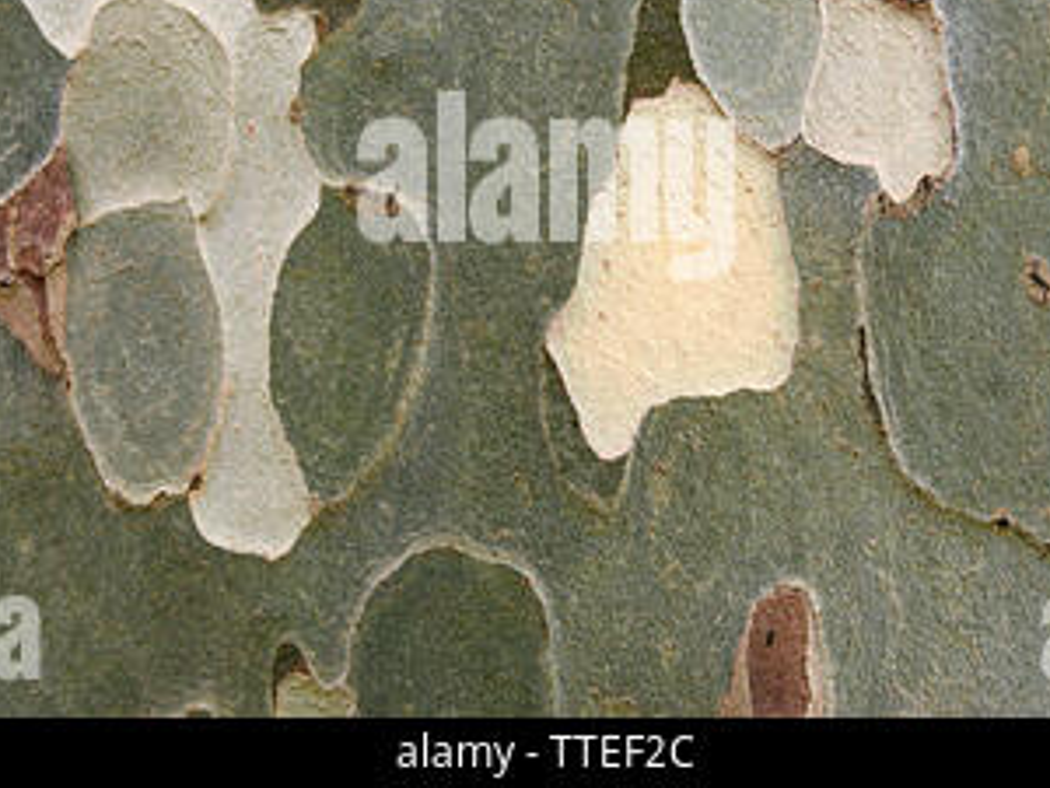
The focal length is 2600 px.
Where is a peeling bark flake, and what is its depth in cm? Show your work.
Pixel: (26, 257)
Edges: (26, 180), (43, 369)
Apparent span = sqrt((43 - 26)^2 + (369 - 180)^2) = 190 px
True span ≈ 3.5 cm
Depth = focal length * true span / apparent span = 2600 * 3.5 / 190 = 47.9 cm
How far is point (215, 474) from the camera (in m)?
0.484
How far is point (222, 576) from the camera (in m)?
0.482
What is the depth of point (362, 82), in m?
0.482
